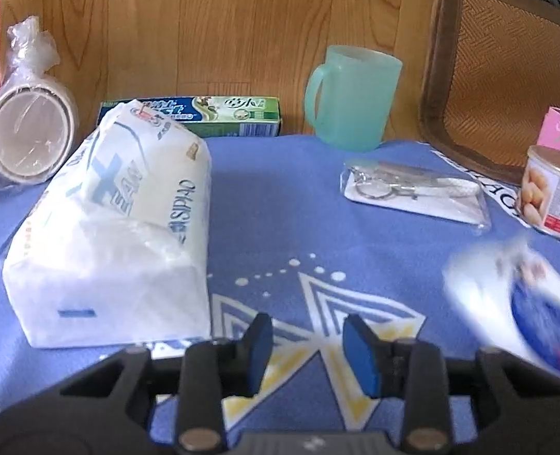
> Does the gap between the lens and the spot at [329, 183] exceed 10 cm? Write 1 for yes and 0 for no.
1
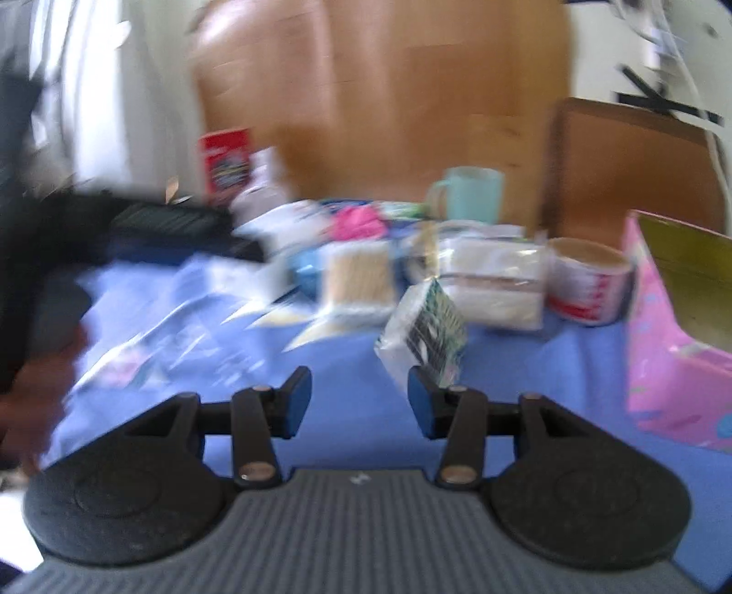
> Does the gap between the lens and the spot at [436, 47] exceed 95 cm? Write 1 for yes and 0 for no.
0
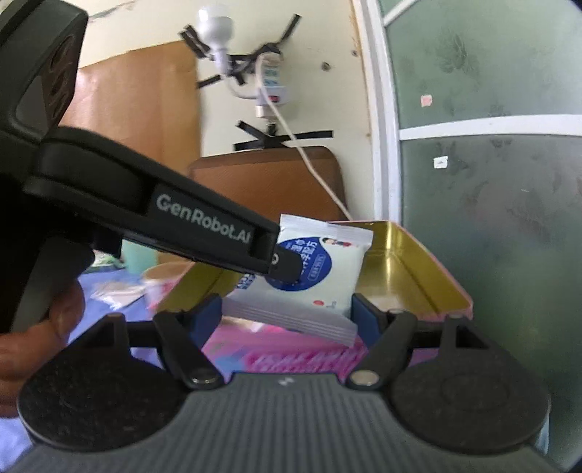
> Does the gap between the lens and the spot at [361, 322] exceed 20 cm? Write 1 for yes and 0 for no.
0
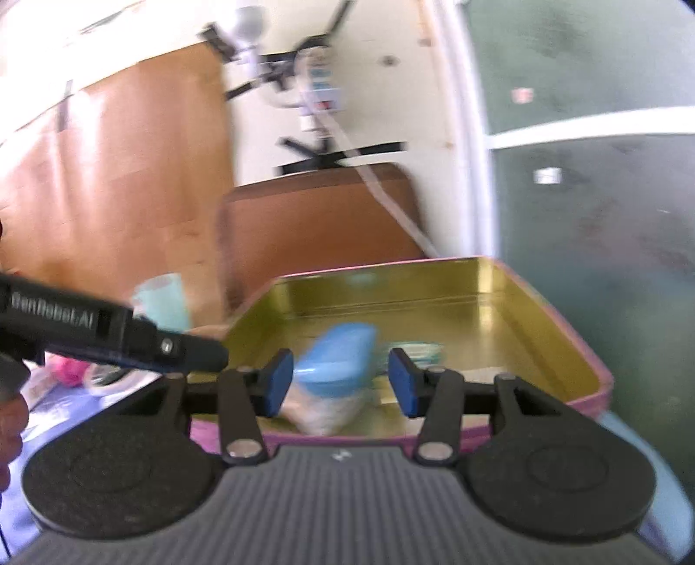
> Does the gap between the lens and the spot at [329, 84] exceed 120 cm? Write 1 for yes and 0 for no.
0
